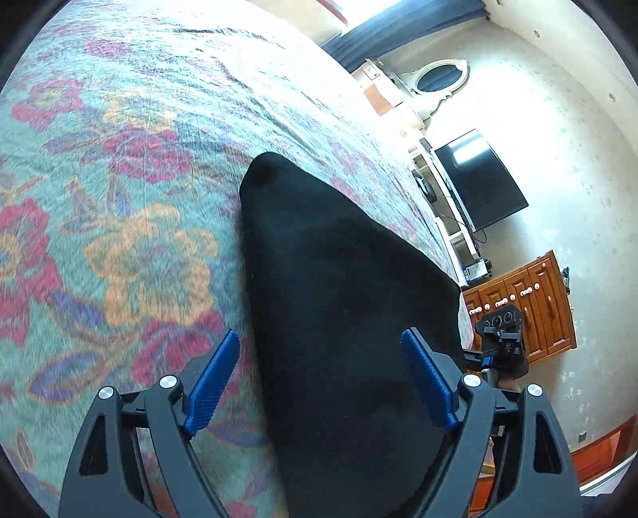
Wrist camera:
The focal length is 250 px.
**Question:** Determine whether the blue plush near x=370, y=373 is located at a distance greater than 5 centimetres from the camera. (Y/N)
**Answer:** I don't see a blue plush.

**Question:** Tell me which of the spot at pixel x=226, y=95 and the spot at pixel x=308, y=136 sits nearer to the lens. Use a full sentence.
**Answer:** Of the spot at pixel x=226, y=95 and the spot at pixel x=308, y=136, the one in front from the camera's view is the spot at pixel x=226, y=95.

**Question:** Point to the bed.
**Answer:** x=120, y=179

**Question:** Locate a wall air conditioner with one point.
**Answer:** I can't answer that: there isn't a wall air conditioner in the photo.

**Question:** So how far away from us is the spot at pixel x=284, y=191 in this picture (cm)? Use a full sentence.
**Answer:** In this image, the depth of the spot at pixel x=284, y=191 is roughly 18.5 centimetres.

